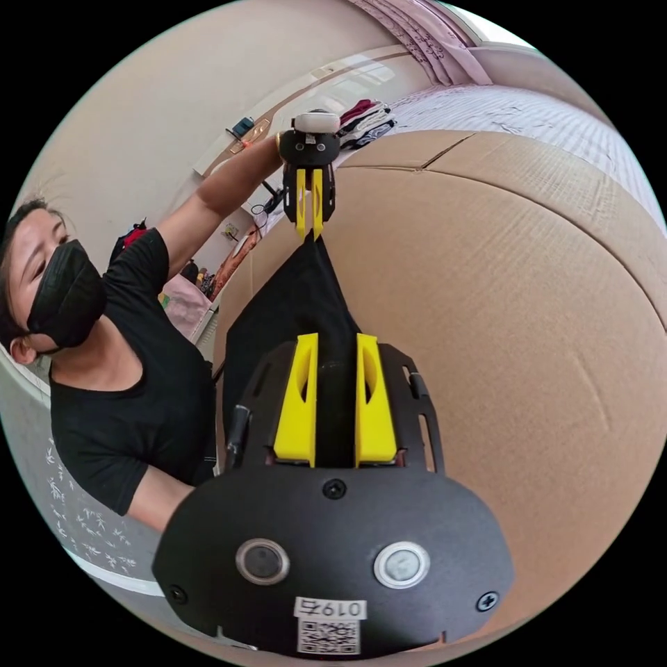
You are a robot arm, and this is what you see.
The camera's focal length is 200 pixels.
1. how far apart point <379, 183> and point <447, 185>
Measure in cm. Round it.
30 cm
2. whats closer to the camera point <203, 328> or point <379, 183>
point <379, 183>
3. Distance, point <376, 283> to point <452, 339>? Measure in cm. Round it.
20 cm
